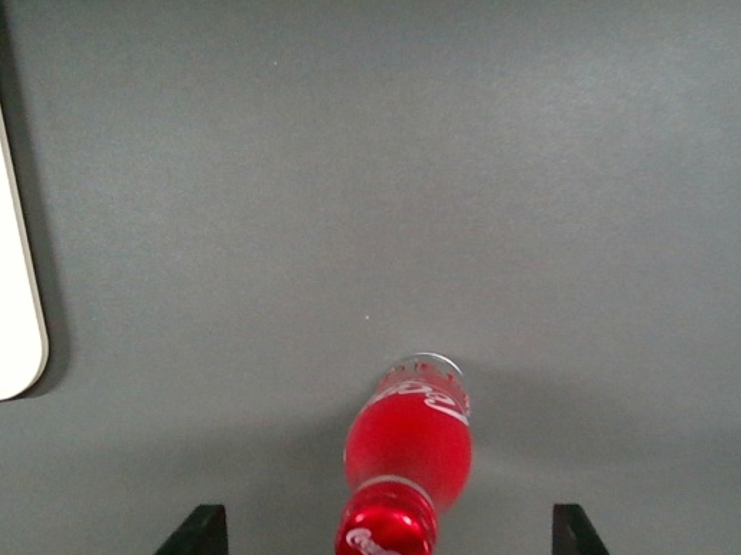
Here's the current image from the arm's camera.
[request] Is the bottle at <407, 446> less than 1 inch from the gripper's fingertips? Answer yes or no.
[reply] No
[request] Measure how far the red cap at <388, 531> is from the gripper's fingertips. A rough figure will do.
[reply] The gap is 1 centimeter.
